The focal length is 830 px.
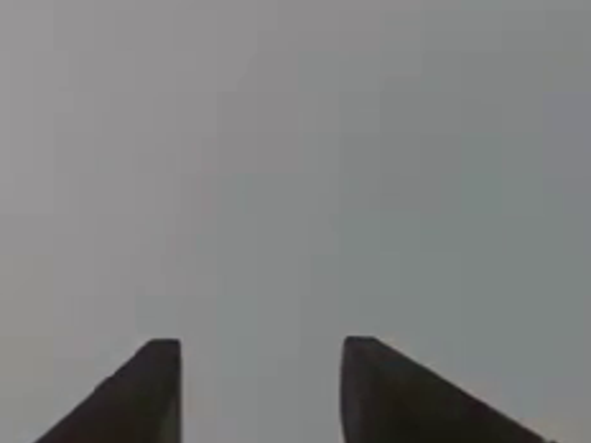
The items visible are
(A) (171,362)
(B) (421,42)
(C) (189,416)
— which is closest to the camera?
(A) (171,362)

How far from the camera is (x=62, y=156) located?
177 mm

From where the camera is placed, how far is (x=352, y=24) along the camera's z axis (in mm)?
163

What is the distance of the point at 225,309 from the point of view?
6.96 inches

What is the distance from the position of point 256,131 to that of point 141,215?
0.031 meters

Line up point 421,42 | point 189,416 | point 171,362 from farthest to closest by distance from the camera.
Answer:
point 189,416 → point 421,42 → point 171,362

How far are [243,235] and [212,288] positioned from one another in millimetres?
14

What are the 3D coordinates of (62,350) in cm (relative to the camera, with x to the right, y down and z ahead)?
(-5.4, 3.0, 18.5)

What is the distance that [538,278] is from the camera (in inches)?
6.54

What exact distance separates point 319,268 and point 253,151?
0.028 m

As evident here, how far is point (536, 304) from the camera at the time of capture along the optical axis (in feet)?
0.547

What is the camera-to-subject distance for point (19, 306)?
18.4 centimetres

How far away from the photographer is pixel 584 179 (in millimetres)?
162

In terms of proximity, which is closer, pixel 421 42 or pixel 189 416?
pixel 421 42

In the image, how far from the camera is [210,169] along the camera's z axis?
0.172 m

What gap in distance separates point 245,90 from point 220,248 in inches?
1.31

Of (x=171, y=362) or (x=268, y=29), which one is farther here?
(x=268, y=29)

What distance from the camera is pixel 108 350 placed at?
0.600ft

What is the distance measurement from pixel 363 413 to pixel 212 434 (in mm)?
93

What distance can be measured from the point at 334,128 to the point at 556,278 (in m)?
0.051

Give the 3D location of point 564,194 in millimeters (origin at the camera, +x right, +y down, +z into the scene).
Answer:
(49, -5, 163)

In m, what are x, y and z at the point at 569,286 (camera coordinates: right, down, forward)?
(0.051, 0.012, 0.165)
